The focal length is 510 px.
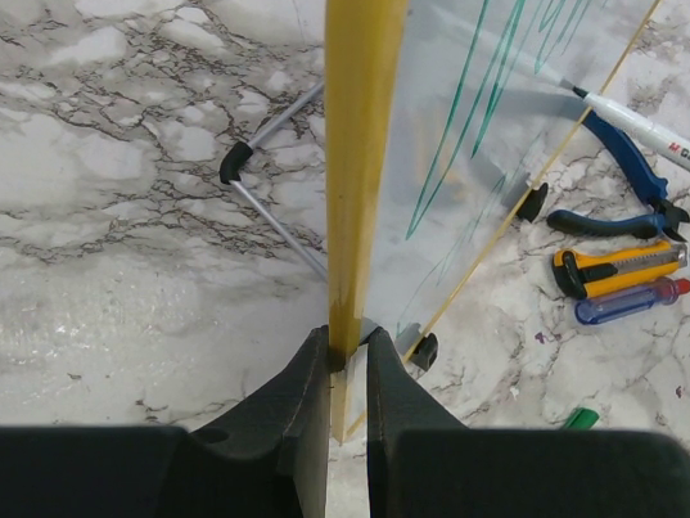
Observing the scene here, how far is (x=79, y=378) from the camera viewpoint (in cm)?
25.1

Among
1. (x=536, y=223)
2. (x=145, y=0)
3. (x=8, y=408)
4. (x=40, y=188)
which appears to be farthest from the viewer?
(x=536, y=223)

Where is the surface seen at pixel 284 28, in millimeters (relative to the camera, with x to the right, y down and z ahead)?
(-38, -147, 329)

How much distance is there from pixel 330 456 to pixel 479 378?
11.4 cm

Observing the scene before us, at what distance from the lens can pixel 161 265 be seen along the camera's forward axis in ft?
0.901

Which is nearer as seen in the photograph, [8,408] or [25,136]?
[8,408]

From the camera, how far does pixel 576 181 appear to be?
0.399 meters

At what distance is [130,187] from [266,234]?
76 millimetres

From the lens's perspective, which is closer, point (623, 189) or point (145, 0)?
point (145, 0)

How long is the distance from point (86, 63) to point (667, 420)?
0.478 metres

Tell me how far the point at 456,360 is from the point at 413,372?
1.43 inches

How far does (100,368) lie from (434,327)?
19.5 centimetres

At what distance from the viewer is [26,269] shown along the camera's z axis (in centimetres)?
25.3

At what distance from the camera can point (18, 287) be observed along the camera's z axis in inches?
9.85

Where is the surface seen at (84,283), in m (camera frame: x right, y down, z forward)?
(-0.131, 0.013, 0.260)

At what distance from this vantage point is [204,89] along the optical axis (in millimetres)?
302

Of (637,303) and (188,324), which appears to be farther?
(637,303)

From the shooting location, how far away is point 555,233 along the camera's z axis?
38.1 centimetres

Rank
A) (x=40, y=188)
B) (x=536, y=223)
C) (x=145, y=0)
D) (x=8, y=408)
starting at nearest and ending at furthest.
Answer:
(x=8, y=408)
(x=40, y=188)
(x=145, y=0)
(x=536, y=223)

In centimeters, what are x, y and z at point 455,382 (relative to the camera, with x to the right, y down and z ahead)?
(7.3, 8.1, 32.6)

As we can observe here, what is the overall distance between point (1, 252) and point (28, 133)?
0.063m

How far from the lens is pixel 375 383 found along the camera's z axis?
0.327 feet

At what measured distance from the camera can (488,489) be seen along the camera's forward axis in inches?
1.20
